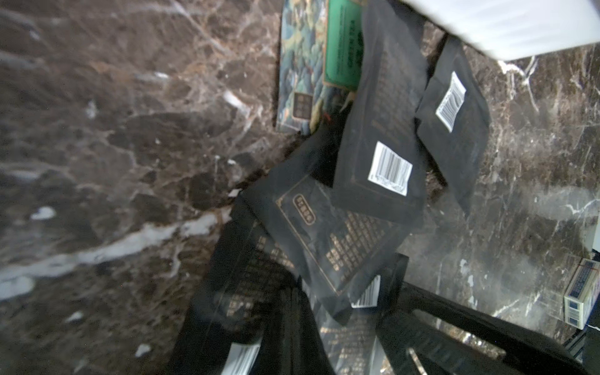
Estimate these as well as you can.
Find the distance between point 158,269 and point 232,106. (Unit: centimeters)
Close to 6.1 centimeters.

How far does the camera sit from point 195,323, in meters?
The depth is 0.080 meters.

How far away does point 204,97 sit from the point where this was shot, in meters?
Approximately 0.074 meters.

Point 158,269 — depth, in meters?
Depth: 0.074 meters.

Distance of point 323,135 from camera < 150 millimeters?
Yes.

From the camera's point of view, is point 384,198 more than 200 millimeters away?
No.

